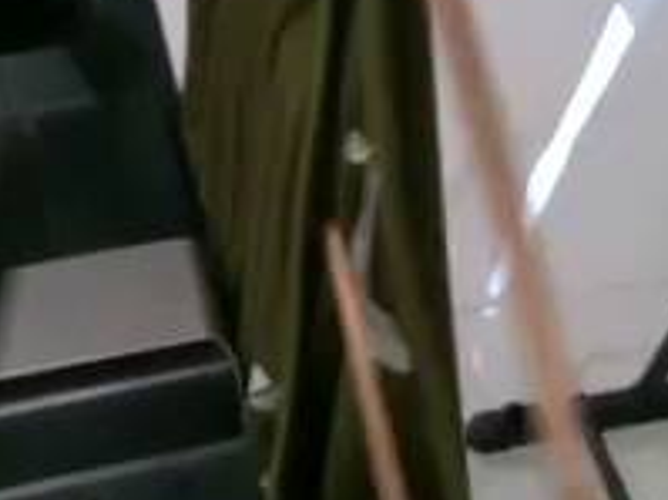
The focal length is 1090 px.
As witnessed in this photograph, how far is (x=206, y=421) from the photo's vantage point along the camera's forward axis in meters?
0.423

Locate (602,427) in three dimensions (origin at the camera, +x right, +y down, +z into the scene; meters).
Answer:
(0.302, 0.198, 1.243)

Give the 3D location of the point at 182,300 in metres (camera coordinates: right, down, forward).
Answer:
(-0.059, 0.019, 0.429)

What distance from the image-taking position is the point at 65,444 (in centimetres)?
41.2

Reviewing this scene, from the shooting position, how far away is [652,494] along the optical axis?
1212 millimetres

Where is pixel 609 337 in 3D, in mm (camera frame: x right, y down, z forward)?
(333, 103, 1331)

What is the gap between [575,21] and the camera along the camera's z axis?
5.459 feet

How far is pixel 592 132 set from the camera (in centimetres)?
153.1

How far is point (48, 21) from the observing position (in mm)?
497

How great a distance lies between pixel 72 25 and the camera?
0.503 meters

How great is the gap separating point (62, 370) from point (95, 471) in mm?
41

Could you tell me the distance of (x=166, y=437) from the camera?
0.420 metres

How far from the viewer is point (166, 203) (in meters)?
0.466
